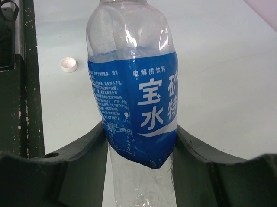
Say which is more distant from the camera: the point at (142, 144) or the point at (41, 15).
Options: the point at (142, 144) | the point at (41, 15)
the point at (41, 15)
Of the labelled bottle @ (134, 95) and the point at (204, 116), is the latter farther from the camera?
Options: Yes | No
Yes
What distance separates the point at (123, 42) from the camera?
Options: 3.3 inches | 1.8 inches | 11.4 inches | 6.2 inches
3.3 inches
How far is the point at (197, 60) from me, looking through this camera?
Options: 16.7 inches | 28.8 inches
16.7 inches
